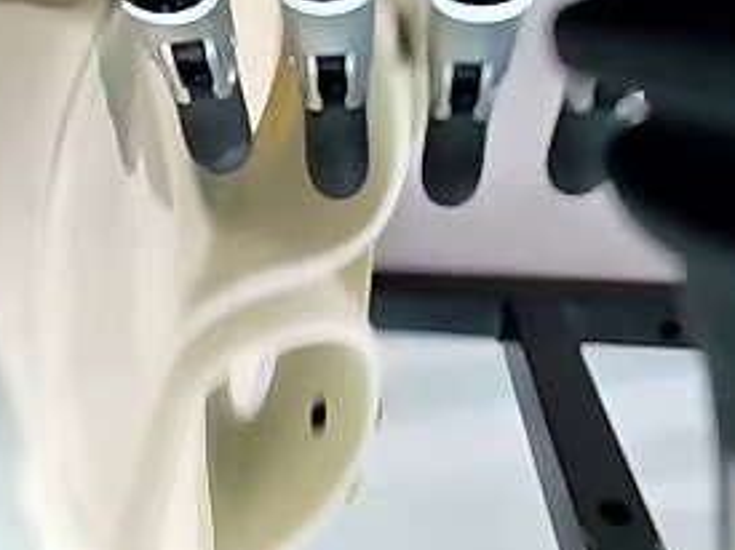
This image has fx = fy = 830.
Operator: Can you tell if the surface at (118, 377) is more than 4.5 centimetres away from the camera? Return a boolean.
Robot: True
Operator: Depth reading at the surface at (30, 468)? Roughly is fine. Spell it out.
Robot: Ten centimetres
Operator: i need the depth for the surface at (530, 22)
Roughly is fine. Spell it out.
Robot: Thirty-four centimetres
